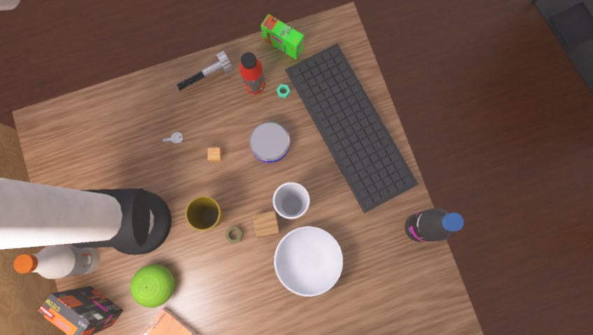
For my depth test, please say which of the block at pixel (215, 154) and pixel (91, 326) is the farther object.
block at pixel (215, 154)
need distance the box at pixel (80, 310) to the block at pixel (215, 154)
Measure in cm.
38.5
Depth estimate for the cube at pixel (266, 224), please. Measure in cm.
95.9
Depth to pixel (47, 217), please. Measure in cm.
55.9
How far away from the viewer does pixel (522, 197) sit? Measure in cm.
194.3
